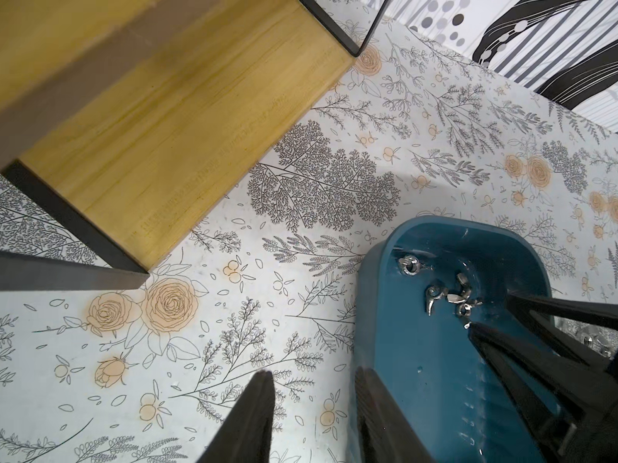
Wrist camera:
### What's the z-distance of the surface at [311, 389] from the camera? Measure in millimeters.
Roughly 219 millimeters.

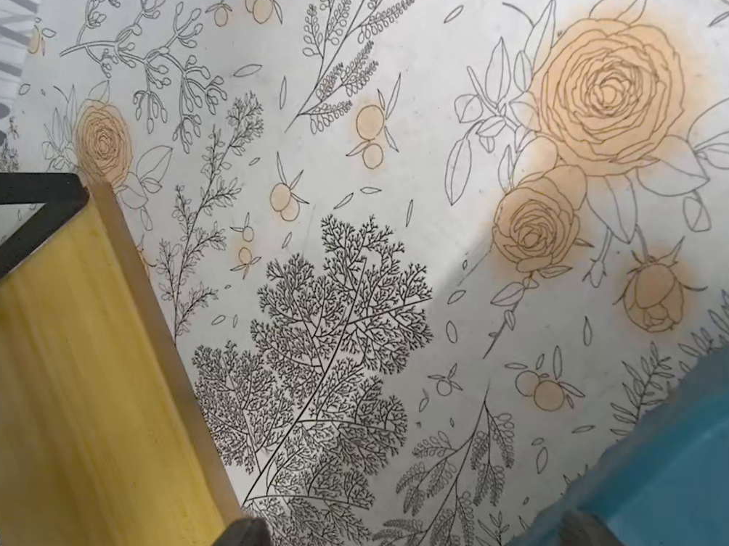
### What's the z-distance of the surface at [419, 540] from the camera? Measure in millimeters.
Roughly 191 millimeters.

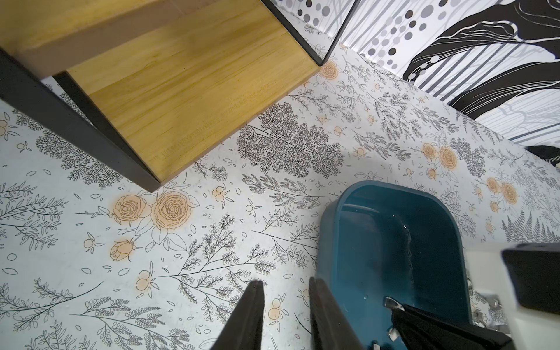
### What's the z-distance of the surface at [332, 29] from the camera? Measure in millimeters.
Roughly 361 millimeters.

